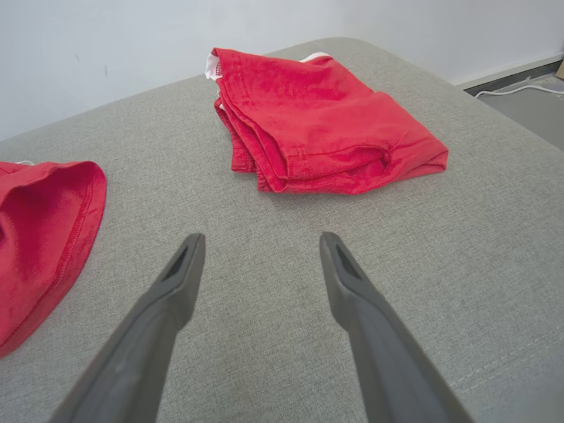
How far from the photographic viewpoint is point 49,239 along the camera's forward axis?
21.5cm

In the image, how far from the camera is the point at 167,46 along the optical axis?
20.57 inches

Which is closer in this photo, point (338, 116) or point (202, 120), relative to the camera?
point (338, 116)

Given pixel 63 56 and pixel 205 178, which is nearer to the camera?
pixel 205 178

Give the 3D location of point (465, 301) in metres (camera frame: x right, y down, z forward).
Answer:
(0.116, 0.057, 0.185)

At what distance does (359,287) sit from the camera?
3.33 inches

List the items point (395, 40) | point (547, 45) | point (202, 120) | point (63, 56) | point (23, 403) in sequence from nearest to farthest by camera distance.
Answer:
1. point (23, 403)
2. point (202, 120)
3. point (63, 56)
4. point (395, 40)
5. point (547, 45)

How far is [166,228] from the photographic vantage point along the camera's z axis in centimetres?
22.4

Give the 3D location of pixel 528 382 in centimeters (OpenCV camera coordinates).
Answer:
(13.9, 9.6, 16.1)

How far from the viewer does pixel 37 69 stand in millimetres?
470

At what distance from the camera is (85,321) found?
186mm

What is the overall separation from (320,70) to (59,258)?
0.272m

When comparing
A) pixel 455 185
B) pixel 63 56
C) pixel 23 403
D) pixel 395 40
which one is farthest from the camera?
pixel 395 40

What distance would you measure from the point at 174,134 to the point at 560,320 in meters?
0.344

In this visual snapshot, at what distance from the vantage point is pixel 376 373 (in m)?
0.065

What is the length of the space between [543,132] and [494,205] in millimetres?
872

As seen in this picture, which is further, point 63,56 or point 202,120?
point 63,56

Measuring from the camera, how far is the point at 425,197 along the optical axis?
0.762 ft

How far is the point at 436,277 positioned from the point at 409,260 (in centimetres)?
1.9

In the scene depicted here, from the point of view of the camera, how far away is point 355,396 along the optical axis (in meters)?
0.168

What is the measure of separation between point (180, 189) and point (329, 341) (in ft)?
0.549

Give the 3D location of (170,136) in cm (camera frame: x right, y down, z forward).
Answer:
(-11.7, -7.9, 30.1)

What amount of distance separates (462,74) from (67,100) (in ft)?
3.261
